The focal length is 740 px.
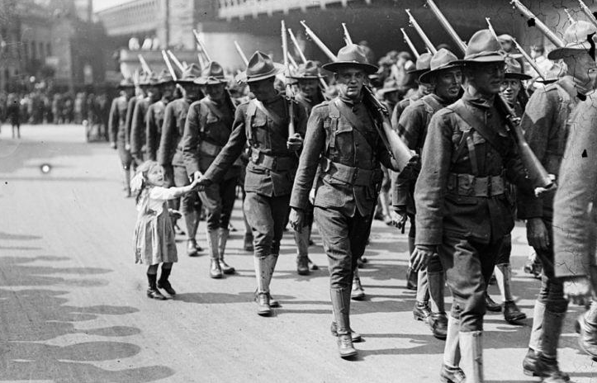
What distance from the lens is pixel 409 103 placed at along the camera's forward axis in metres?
7.30

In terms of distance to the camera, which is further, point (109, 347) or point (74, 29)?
point (74, 29)

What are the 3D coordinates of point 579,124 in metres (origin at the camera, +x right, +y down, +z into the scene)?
(1.41, -0.34, 3.74)

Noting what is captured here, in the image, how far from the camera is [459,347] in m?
4.81

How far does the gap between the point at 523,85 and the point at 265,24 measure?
4.17 metres

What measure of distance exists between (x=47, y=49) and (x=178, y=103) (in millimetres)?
5022

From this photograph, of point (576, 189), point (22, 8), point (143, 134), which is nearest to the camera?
point (576, 189)

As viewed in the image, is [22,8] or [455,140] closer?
[455,140]

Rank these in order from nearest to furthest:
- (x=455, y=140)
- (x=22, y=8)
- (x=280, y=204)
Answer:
(x=455, y=140) < (x=280, y=204) < (x=22, y=8)

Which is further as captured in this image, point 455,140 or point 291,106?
point 291,106

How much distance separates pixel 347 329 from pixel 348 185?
1.10m

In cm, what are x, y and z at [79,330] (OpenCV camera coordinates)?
(-182, 116, 617)

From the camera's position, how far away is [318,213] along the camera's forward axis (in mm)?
5868

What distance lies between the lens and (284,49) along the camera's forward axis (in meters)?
8.13

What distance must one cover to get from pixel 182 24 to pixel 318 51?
3976mm

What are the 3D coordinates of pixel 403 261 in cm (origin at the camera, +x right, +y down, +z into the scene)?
(129, 86, 911)

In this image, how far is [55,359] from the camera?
5.45m

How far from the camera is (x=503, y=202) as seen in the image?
478 centimetres

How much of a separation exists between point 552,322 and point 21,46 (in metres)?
5.38

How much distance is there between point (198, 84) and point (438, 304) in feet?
14.8

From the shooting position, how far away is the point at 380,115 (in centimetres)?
580

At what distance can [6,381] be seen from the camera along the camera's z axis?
5.01m

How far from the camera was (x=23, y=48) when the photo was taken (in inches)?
298
